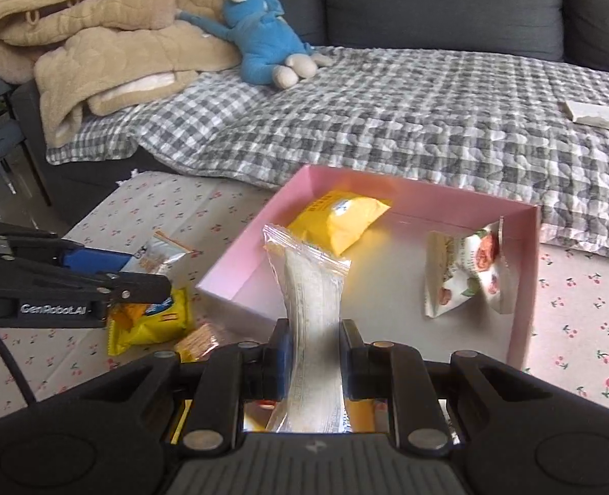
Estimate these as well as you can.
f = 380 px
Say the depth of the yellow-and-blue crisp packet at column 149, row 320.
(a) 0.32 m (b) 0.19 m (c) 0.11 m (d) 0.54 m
(a) 0.32 m
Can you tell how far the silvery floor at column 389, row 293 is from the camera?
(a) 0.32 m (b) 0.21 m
(a) 0.32 m
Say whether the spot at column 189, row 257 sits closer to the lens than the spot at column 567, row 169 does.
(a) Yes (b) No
(b) No
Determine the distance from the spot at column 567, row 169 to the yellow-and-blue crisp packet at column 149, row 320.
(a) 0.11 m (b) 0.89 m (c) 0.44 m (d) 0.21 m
(c) 0.44 m
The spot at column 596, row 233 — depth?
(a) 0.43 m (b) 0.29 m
(b) 0.29 m
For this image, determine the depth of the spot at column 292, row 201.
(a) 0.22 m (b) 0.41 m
(b) 0.41 m
